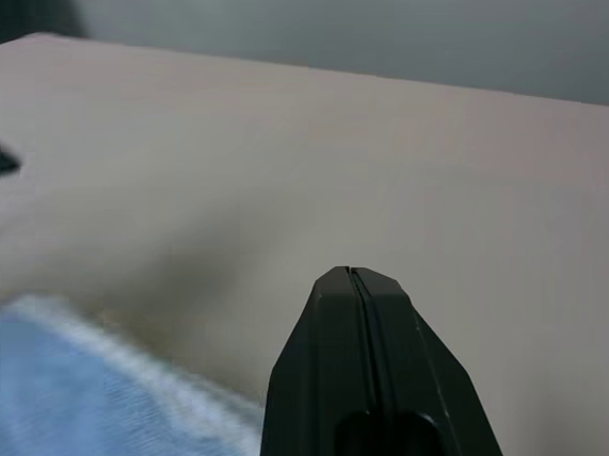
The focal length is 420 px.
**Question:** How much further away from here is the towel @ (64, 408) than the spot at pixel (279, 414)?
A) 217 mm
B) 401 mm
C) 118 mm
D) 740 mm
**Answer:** C) 118 mm

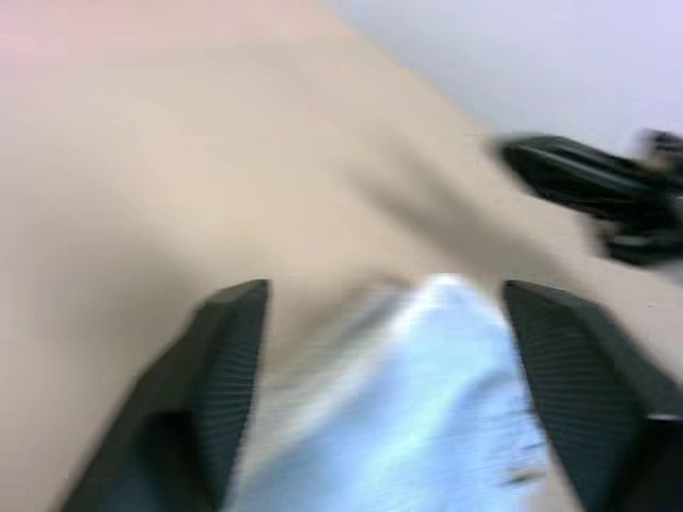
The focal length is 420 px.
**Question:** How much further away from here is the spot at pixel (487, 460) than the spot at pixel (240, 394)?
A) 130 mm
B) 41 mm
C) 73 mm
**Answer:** A) 130 mm

